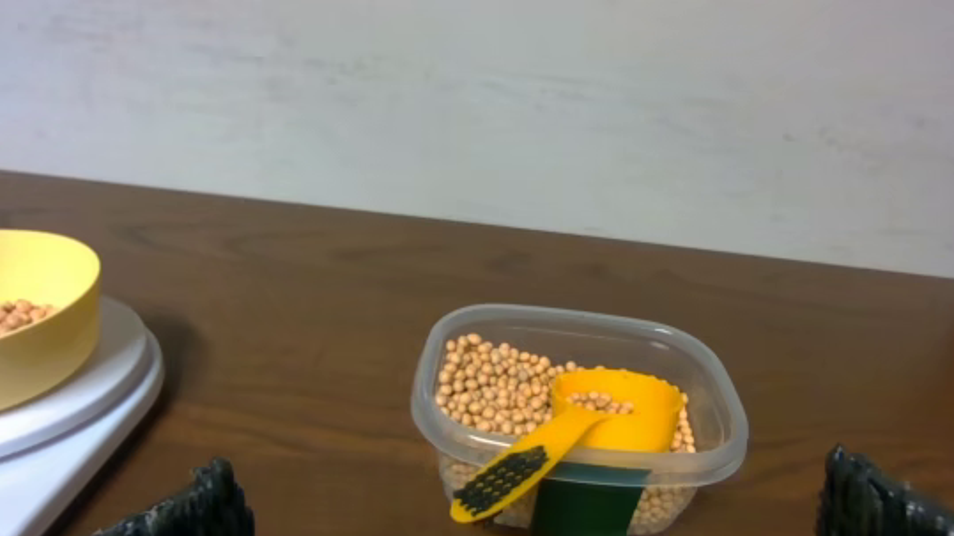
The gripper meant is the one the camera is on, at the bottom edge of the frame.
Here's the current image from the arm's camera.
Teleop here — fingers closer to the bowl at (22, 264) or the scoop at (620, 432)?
The closer one is the scoop.

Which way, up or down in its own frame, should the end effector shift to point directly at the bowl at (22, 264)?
In the tool frame, the vertical direction toward the bowl at (22, 264) is down.

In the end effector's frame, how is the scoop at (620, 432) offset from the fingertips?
Shift 4.4 cm to the right, 8.7 cm down and 14.6 cm forward.

